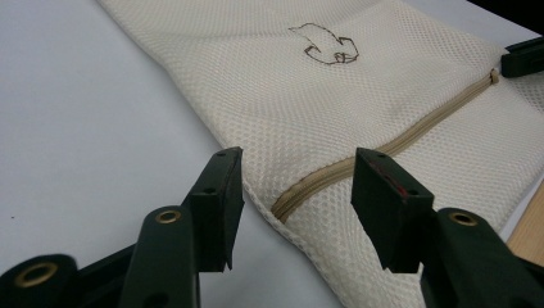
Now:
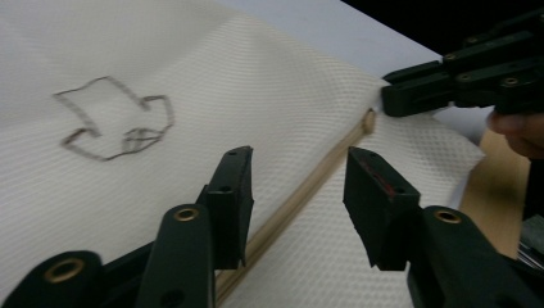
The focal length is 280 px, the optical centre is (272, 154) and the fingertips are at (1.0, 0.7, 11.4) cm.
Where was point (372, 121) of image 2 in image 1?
[496, 75]
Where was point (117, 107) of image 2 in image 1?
[325, 39]
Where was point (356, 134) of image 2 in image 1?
[485, 81]
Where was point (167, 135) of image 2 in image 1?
[357, 59]
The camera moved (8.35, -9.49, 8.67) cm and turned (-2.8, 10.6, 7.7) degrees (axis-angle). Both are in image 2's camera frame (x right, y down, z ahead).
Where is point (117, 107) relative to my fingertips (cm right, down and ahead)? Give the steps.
Same point in image 1: (325, 39)
Lens distortion: small
Without the rotation = (325, 39) rotated by (2.8, -10.6, -7.7) degrees = (256, 22)
Shift in x = 256 - 117 = 139 px
Pixels from centre = 256 - 272 = -16 px
Depth = (focal length * move right - pixels from centre * move ahead) / shift = (280 * 8.35 - (-16) * 8.67) / 139 = (2338 - (-138.72)) / 139 = 2476.72 / 139 = 17.8 cm
Right of the camera = (x - centre x) * depth / focal length = (117 - 272) * 17.8 / 280 = -9.9 cm
Down from the camera = (y - centre y) * depth / focal length = (107 - 154) * 17.8 / 280 = -3.0 cm
From the fingertips = (right, down, depth) - fingertips = (-9.9, -3.0, 17.8) - (1.0, 0.7, 11.4) = (-10.9, -3.7, 6.4) cm
If I closed now, would that point be between the fingertips? no
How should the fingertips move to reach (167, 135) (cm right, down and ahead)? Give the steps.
Same point in image 1: (357, 59)
Lens distortion: small
Without the rotation = (357, 59) rotated by (2.8, -10.6, -7.7) degrees = (290, 40)
Shift in x = 290 - 167 = 123 px
Pixels from centre = 290 - 272 = 18 px
Depth = (focal length * move right - pixels from centre * move ahead) / shift = (280 * 8.35 - 18 * 8.67) / 123 = (2338 - 156.06) / 123 = 2181.94 / 123 = 17.7 cm
Right of the camera = (x - centre x) * depth / focal length = (167 - 272) * 17.7 / 280 = -6.6 cm
Down from the camera = (y - centre y) * depth / focal length = (135 - 154) * 17.7 / 280 = -1.2 cm
From the fingertips = (right, down, depth) - fingertips = (-6.6, -1.2, 17.7) - (1.0, 0.7, 11.4) = (-7.6, -1.9, 6.3) cm
If I closed now, would that point be between the fingertips? no
